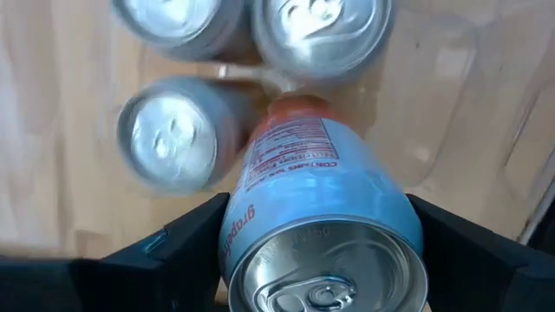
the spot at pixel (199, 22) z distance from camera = 12.3 centimeters
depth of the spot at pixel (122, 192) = 30.0 centimeters
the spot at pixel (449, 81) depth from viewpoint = 23.0 centimeters
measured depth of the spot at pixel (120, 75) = 26.6 centimeters
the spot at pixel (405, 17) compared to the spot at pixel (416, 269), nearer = the spot at pixel (416, 269)
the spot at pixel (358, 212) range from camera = 7.2 centimeters
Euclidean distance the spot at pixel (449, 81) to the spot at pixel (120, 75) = 29.5 centimeters
